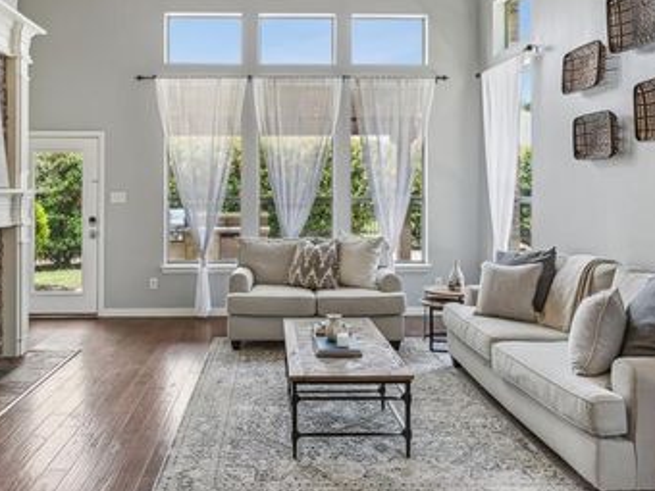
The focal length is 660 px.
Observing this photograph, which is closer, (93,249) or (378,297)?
(378,297)

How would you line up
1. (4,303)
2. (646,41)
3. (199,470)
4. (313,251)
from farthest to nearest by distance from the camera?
(313,251), (4,303), (646,41), (199,470)

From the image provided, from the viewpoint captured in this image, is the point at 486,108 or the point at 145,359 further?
the point at 486,108

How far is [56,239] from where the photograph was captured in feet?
22.8

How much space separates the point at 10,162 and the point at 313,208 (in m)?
3.17

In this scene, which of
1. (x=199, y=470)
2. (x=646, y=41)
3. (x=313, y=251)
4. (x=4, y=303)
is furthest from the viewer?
(x=313, y=251)

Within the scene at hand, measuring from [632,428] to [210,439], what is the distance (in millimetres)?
2041

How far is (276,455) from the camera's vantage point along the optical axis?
11.3ft

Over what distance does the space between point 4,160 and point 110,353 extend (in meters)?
1.81

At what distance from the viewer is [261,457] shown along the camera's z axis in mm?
3412

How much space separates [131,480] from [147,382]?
1622 millimetres

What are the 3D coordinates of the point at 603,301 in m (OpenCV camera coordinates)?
(1.29, 0.25, 3.25)

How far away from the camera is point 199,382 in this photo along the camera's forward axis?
4.68 m

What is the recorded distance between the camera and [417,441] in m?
3.67

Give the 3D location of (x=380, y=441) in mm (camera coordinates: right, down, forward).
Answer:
(270, 1034, 3647)

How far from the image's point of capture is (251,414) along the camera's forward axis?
13.2 feet

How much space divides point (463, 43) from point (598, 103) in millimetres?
2738

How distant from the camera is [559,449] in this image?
331cm

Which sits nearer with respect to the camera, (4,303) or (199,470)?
(199,470)

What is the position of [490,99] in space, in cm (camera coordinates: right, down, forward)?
(163, -149, 668)

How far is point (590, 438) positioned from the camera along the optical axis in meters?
3.00

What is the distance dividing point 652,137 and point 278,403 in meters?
2.78

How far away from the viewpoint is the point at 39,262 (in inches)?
275
